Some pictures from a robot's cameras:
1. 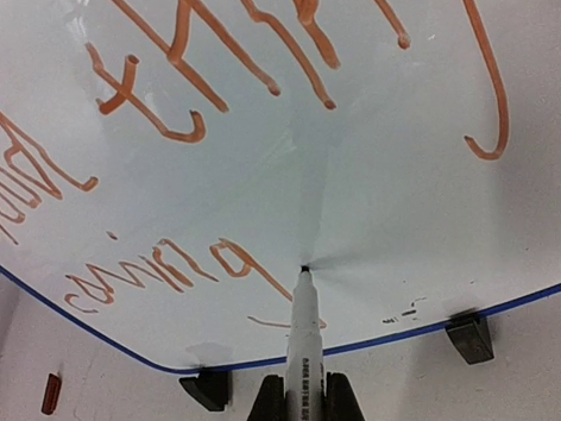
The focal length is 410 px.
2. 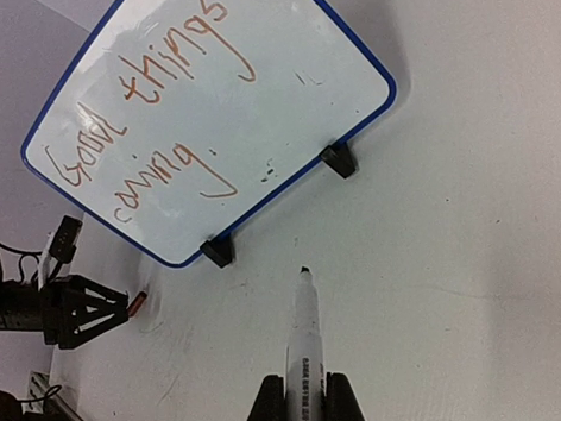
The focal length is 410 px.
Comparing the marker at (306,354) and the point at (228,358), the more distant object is the point at (228,358).
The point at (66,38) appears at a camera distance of 802 mm.
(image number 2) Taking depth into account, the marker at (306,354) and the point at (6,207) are 818 mm apart.
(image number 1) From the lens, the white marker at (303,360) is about 103 mm away.
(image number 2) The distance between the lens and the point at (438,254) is 265 mm.
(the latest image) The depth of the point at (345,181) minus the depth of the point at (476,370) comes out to 122 mm.
